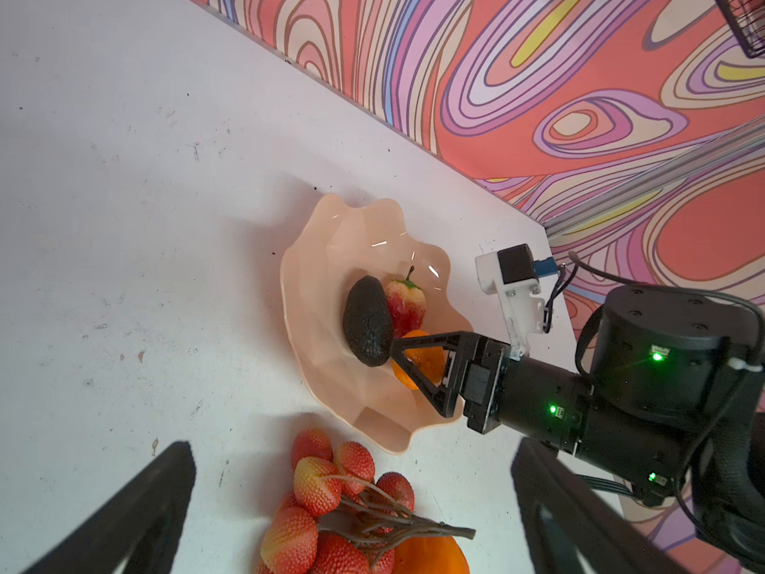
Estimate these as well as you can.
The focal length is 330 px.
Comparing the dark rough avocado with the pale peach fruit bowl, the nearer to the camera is the dark rough avocado.
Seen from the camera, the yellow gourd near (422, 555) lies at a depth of 28 cm.
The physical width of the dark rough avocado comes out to 5 cm.
